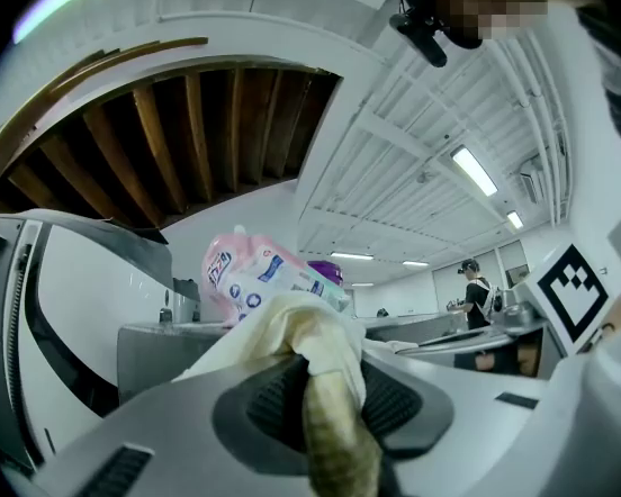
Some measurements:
Operator: which one is more distant point (x=210, y=307) or point (x=440, y=223)
Robot: Point (x=440, y=223).
Operator: what depth is point (x=307, y=184) at
Robot: 1.94m.
Operator: Work out whether point (x=444, y=223) or point (x=367, y=197) is the more distant one.
Robot: Point (x=444, y=223).
